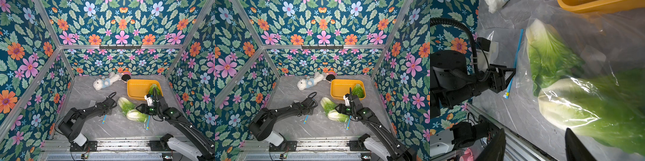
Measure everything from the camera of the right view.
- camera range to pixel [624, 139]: 134 millimetres
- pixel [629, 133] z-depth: 131 millimetres
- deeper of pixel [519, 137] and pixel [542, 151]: pixel [519, 137]
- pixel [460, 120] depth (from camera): 684 millimetres
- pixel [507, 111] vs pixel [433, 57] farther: pixel [507, 111]
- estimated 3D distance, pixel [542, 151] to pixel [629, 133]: 250 millimetres
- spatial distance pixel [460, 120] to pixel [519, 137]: 577 millimetres
